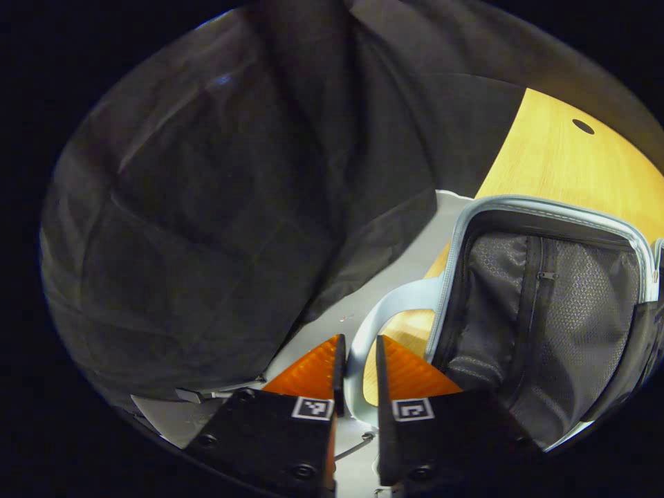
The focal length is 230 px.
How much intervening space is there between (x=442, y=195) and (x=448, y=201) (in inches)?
1.71

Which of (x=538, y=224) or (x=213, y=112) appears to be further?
(x=213, y=112)

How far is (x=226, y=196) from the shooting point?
373 millimetres

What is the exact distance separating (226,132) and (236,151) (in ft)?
0.15

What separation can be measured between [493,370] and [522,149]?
1.109 ft

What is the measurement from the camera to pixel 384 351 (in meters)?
0.11

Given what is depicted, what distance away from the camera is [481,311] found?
157 millimetres

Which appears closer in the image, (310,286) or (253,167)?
(253,167)

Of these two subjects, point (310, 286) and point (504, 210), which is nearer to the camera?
point (504, 210)

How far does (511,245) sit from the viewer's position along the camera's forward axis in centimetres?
15.2

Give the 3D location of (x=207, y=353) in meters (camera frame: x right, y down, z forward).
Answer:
(-0.397, 0.350, 0.529)

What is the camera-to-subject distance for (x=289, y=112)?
0.35m

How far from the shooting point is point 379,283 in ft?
3.15

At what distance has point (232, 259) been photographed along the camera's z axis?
0.46m

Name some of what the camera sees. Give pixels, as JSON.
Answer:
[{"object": "pale blue suitcase", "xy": [546, 207]}]

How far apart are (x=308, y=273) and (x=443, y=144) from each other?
0.67 m

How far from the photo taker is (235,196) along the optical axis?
387mm

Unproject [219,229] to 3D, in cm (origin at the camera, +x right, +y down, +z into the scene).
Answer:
(-22.6, -4.3, 40.1)
